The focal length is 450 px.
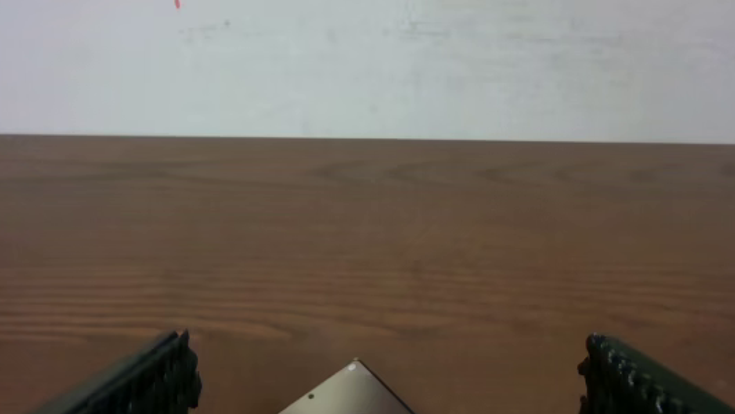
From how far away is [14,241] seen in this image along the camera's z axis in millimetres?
407

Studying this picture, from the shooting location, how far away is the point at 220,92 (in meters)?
0.585

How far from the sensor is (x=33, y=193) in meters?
0.479

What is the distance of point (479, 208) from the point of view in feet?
1.540

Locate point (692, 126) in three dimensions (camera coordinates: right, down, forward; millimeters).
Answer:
(491, -121, 637)

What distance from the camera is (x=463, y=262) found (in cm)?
39.2

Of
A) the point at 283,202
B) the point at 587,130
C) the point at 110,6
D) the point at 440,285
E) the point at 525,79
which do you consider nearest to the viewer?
the point at 440,285

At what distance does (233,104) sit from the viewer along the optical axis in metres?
0.594

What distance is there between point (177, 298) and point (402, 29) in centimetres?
40.0

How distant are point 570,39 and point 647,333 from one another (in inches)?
15.90

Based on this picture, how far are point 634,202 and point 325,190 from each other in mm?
349

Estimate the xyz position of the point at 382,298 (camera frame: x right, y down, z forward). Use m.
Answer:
(0.013, 0.071, 0.351)

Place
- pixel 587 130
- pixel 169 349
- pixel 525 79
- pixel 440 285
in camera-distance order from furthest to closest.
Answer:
pixel 587 130, pixel 525 79, pixel 440 285, pixel 169 349

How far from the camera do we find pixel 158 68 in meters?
0.568

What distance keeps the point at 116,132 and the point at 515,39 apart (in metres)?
0.532

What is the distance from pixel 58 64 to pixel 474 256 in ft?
1.765

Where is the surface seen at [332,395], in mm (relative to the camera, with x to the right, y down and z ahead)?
(-20, 111, 269)

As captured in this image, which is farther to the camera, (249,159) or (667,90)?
(667,90)

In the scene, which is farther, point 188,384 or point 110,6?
point 110,6

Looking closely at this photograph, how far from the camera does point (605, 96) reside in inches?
23.92

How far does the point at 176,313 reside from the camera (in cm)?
33.6

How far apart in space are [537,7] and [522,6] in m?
0.020
